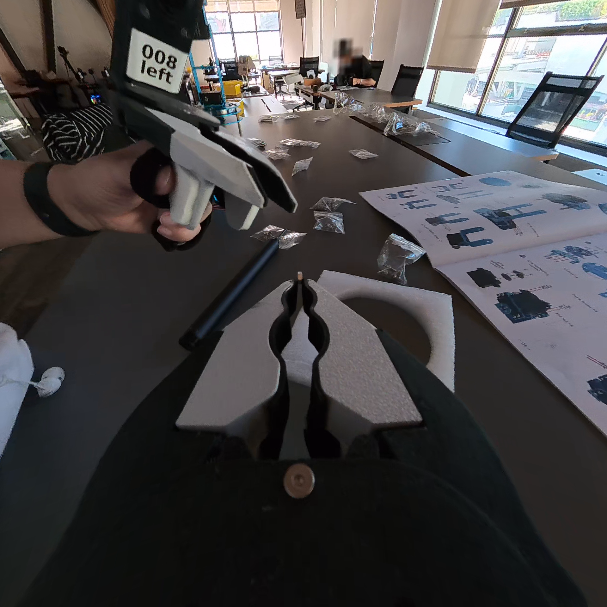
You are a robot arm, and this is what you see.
pixel (427,110) vs the dark table at (115,295) closest: The dark table at (115,295).
closer to camera (the black rod at (236,292) vs pixel (394,48)): The black rod at (236,292).
pixel (571,35) distance from viewpoint: 261.2 centimeters.
the dark table at (115,295) to pixel (394,48) dist: 682.7 centimeters.
